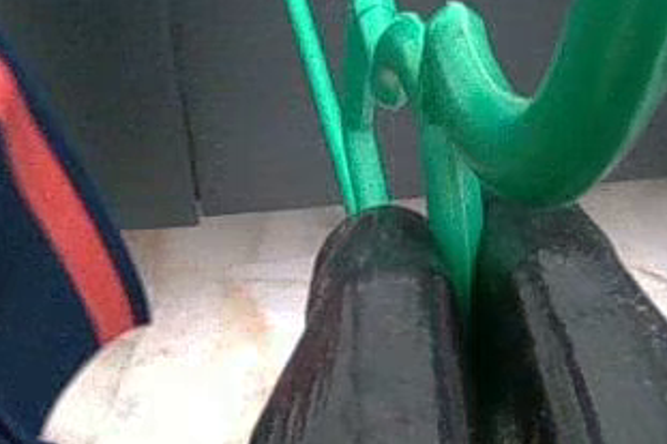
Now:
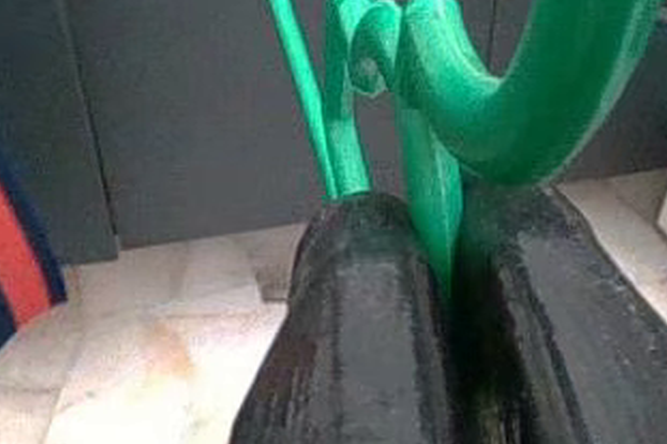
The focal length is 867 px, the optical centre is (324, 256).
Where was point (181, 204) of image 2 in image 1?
[264, 175]
